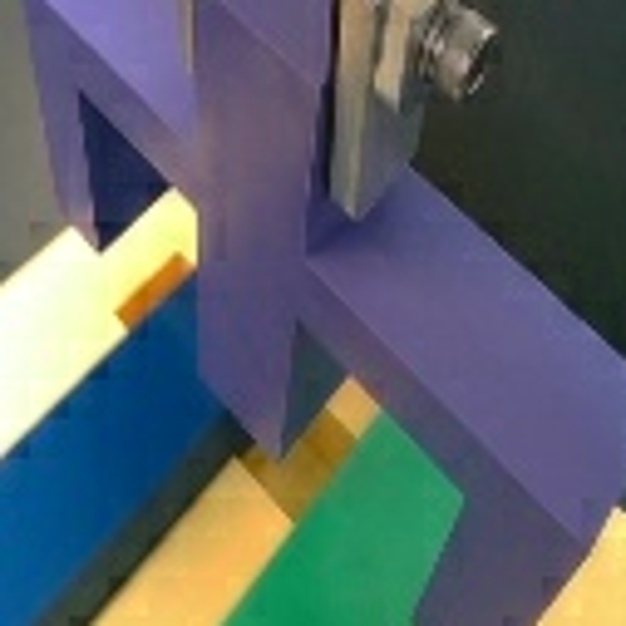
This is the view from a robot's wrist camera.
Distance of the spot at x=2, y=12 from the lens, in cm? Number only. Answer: 43.0
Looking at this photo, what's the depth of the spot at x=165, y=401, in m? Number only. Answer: 0.234
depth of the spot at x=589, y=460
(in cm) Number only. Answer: 13.4
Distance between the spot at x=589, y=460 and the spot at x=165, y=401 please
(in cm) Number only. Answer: 13.5
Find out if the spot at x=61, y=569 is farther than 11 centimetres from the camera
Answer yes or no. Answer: Yes
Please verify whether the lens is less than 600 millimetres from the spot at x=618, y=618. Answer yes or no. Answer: Yes
